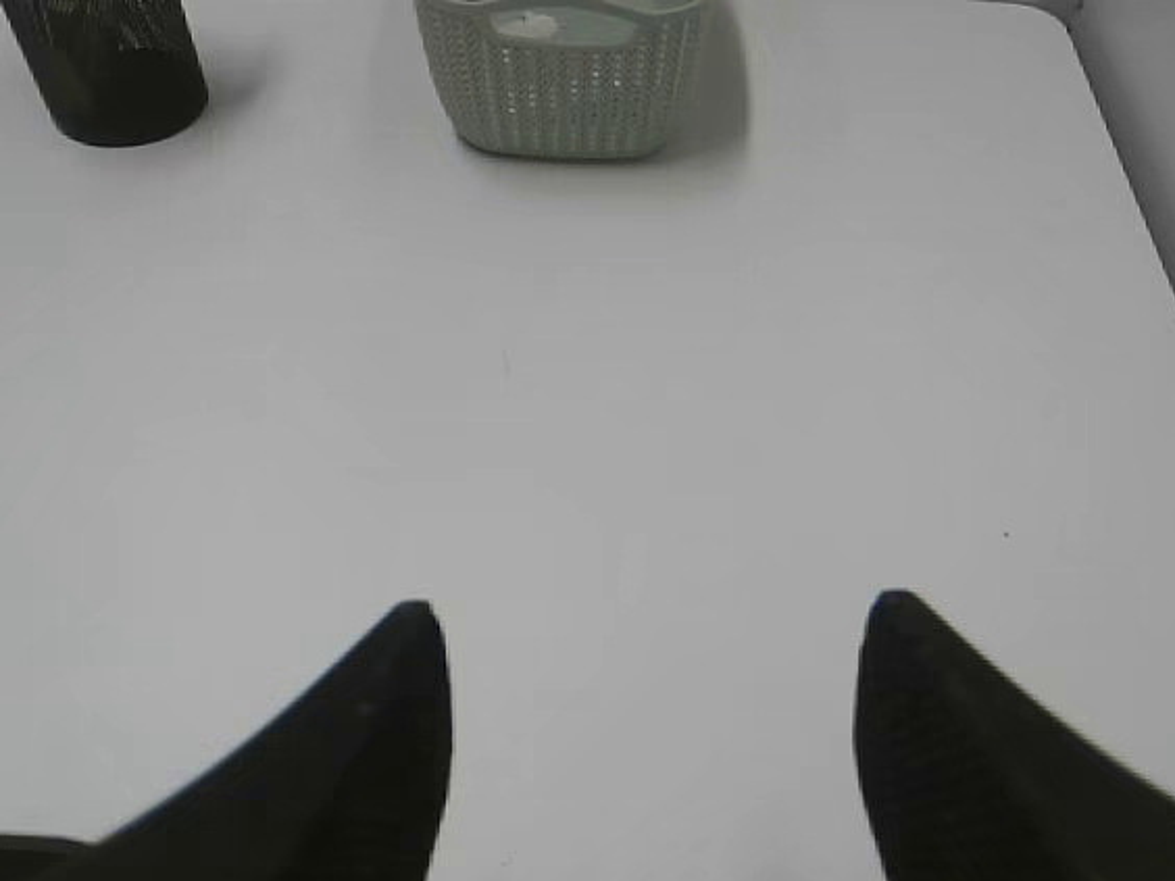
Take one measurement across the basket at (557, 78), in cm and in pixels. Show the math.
Physical span ≈ 12.8 cm
Edges: (434, 80), (694, 80)
Span in pixels = 694 − 434 = 260 px
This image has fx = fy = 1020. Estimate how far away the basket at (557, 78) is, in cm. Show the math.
Distance = focal length × physical span ÷ span in pixels = 1020 × 12.8 ÷ 260 = 50.2 cm
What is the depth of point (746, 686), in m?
0.36
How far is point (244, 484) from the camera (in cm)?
40.2
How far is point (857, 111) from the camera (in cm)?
58.2
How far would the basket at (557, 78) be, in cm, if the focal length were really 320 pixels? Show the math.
Distance = focal length × physical span ÷ span in pixels = 320 × 12.8 ÷ 260 = 15.8 cm
